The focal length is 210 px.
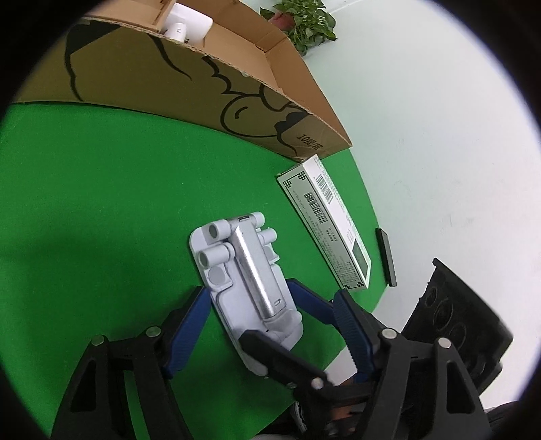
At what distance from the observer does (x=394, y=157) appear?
56.2 centimetres

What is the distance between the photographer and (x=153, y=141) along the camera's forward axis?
116 millimetres

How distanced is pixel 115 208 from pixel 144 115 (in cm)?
7.6

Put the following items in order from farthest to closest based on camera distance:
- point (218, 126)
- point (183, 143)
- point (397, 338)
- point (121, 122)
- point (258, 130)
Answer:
point (258, 130)
point (218, 126)
point (183, 143)
point (121, 122)
point (397, 338)

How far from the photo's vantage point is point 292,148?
225mm

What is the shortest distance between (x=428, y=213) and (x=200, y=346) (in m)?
0.67

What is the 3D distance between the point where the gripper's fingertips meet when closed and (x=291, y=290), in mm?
36

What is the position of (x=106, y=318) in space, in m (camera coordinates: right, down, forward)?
(-0.080, 0.040, 0.070)

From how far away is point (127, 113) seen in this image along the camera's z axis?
10.1 cm

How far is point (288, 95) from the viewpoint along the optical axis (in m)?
0.30

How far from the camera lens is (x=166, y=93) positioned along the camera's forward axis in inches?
3.97

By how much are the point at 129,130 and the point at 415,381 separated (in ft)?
0.81

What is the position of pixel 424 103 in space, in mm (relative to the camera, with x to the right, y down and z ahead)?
(515, -446, 456)

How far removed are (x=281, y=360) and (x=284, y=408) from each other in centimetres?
8.7

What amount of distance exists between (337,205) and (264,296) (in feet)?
0.50

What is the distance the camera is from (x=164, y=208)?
11.4cm

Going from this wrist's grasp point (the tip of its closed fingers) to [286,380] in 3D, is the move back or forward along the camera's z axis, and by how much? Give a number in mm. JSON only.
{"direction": "back", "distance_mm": 43}

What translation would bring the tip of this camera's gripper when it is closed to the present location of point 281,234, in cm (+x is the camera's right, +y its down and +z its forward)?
(0.9, -3.5, 6.6)

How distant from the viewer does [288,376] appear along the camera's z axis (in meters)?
0.09

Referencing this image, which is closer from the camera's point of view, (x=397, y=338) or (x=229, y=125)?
(x=397, y=338)

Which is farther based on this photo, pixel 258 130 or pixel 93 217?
pixel 258 130

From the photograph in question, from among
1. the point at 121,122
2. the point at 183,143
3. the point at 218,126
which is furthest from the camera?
the point at 218,126

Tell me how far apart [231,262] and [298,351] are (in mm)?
108

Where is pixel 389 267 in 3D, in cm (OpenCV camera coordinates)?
(30.8, 8.8, 48.3)

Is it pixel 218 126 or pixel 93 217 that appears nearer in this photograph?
pixel 93 217

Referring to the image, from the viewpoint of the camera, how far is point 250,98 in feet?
0.43

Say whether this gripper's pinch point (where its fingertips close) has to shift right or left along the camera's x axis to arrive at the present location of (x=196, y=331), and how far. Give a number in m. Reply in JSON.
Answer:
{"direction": "left", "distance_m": 0.036}
